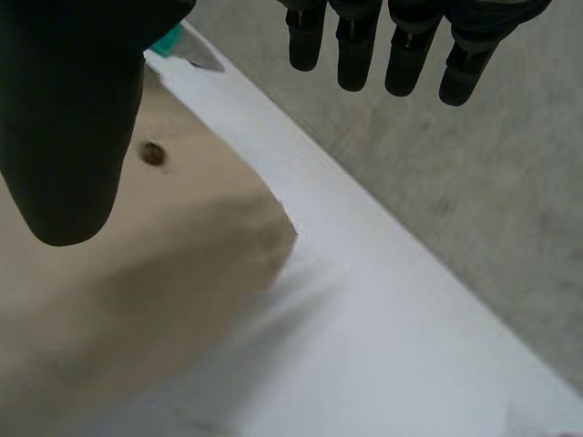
### Verify: point (395, 338) has smaller depth from the camera than point (348, 389).
nope

### Does point (91, 420) fall at a range of less than 8 cm from the camera?
nope

### Which is closer to the camera if you compare point (215, 362) and point (191, 26)?
point (215, 362)

### What distance separates point (348, 389) from point (360, 126)? Use cm. Digits only.
49.1

### Work out whether point (360, 126) or point (475, 414) is the more distant one.
point (360, 126)

### How far do you reckon point (191, 26) is from point (215, 362)? Use cm. Digits only.
83.2

